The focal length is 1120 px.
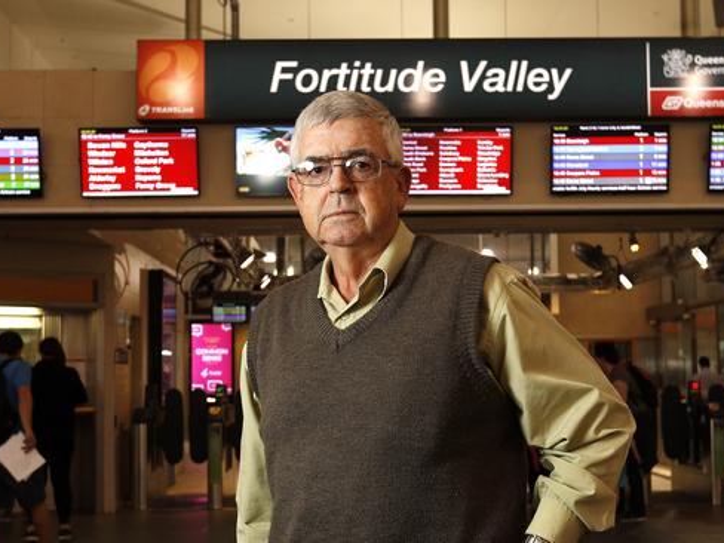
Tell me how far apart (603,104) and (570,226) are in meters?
1.52

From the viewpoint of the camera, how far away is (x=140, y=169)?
692cm

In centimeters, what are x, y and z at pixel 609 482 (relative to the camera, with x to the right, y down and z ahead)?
(33, 28, 147)

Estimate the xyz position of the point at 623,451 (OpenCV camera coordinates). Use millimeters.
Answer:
(346, 238, 1472)

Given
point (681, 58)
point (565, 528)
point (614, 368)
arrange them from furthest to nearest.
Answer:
point (614, 368)
point (681, 58)
point (565, 528)

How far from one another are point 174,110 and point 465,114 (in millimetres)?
1792

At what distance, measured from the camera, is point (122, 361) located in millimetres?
9613

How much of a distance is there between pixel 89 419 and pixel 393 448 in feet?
26.8

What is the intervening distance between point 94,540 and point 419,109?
3583 millimetres

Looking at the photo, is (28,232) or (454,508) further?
(28,232)

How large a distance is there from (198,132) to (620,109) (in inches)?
103

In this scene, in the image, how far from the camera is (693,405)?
11.2 meters

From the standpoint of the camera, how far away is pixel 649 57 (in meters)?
6.89

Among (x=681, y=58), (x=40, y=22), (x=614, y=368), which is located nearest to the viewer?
(x=681, y=58)

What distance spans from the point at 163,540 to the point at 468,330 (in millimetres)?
6469

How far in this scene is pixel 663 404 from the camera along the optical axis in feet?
35.1

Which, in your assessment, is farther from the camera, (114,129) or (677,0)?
(677,0)

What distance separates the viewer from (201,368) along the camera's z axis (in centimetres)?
1376

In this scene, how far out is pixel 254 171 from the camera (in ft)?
22.7

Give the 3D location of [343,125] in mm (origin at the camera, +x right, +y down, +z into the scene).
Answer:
(-26, -208, 1600)

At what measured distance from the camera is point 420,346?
1.49 meters

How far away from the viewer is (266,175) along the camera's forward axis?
693 cm

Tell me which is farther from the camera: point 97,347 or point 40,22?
point 40,22
